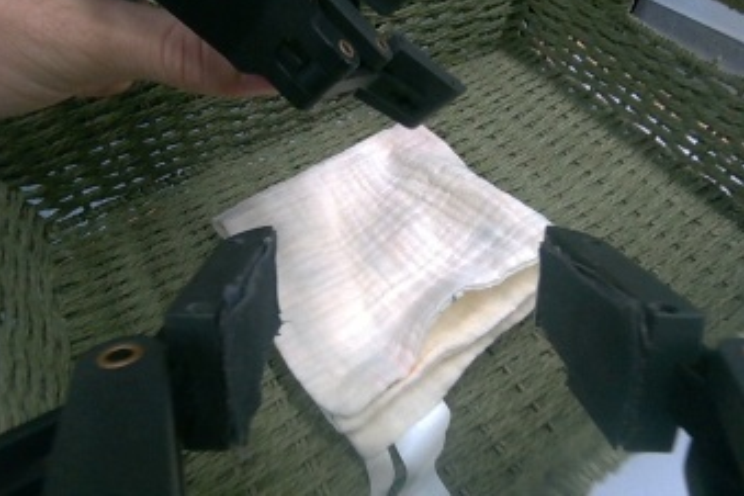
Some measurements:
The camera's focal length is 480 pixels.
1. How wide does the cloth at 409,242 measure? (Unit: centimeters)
about 13.0 centimeters
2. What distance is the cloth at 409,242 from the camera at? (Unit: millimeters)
about 246 millimeters
